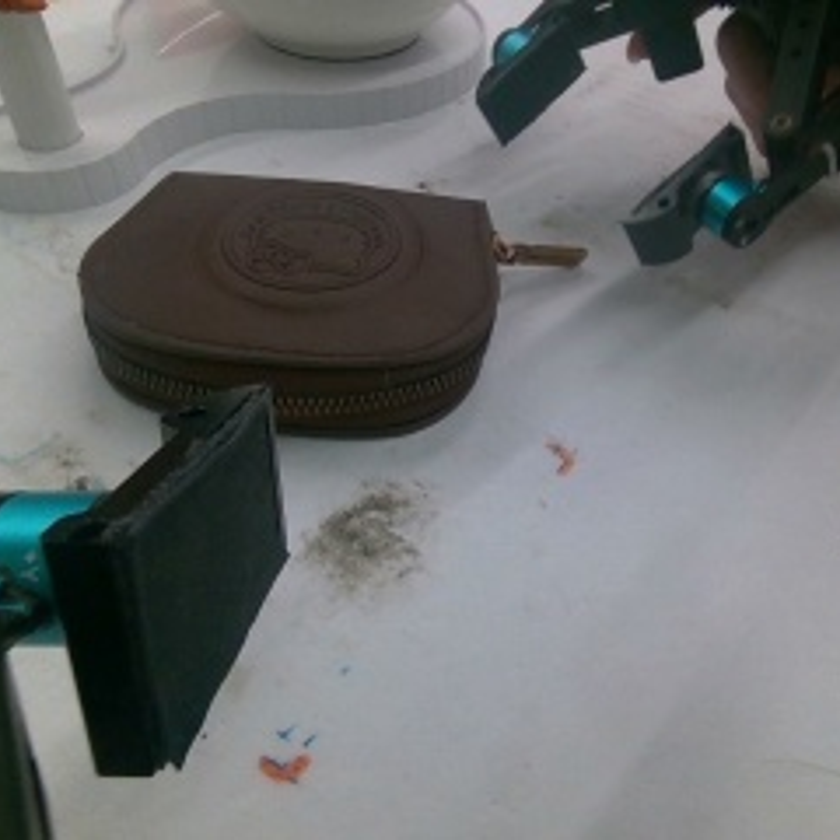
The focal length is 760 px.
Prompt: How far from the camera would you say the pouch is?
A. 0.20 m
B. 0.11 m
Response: A. 0.20 m

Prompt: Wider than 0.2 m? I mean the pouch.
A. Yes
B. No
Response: B. No

